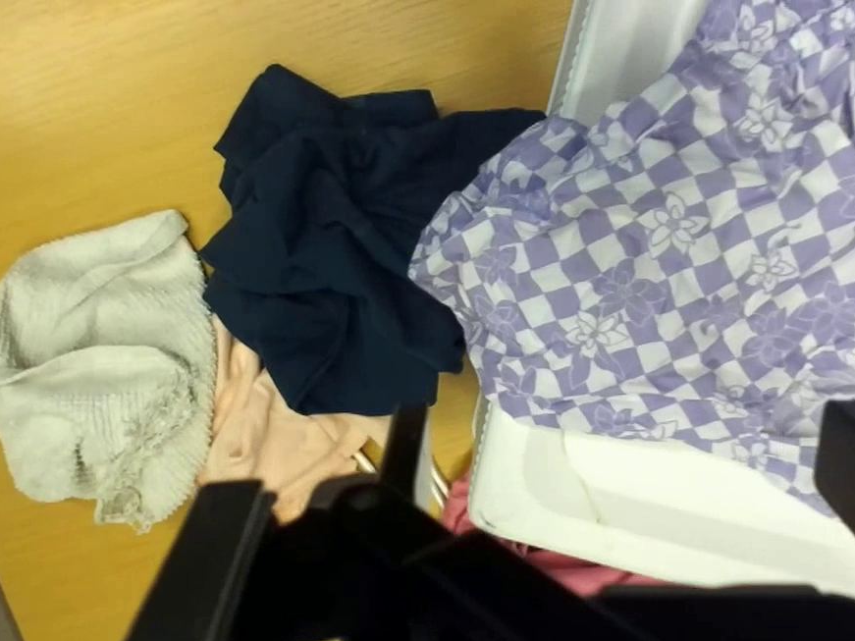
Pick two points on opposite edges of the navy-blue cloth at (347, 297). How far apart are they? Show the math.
True span ≈ 22.6 cm
Endpoints: (326, 411), (386, 93)
Span in the image = sqrt((386 - 326)^2 + (411 - 93)^2) = 324 px
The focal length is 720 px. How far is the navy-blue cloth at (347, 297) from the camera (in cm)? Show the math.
Distance from the camera = focal length * true span / span in the image = 720 * 22.6 / 324 = 50.2 cm
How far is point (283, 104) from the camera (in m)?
0.51
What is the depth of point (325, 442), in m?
0.53
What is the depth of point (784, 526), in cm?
39.9
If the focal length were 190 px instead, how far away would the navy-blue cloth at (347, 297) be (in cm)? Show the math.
Distance from the camera = focal length * true span / span in the image = 190 * 22.6 / 324 = 13.3 cm
